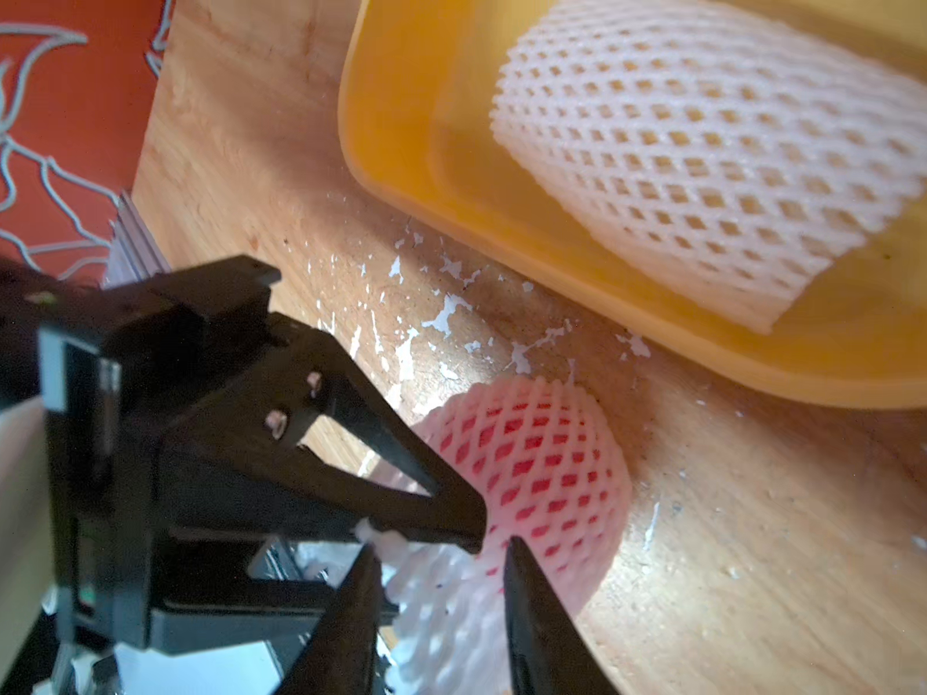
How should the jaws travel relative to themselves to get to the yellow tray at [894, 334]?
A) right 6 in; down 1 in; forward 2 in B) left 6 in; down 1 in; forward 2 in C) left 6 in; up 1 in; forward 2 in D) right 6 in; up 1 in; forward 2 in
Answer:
D) right 6 in; up 1 in; forward 2 in
